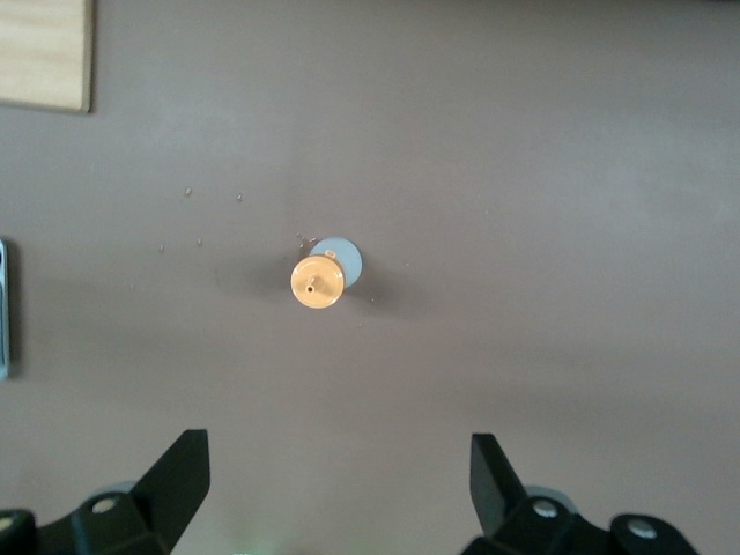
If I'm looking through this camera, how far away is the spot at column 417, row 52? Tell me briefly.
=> Approximately 55.7 centimeters.
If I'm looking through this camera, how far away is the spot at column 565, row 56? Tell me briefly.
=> Approximately 55.2 centimeters.
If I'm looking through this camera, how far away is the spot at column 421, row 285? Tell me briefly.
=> Approximately 60.3 centimeters.
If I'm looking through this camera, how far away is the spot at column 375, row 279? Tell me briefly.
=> Approximately 60.3 centimeters.
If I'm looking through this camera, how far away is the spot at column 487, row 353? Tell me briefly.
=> Approximately 61.5 centimeters.
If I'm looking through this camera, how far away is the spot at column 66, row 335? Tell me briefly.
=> Approximately 62.9 centimeters.
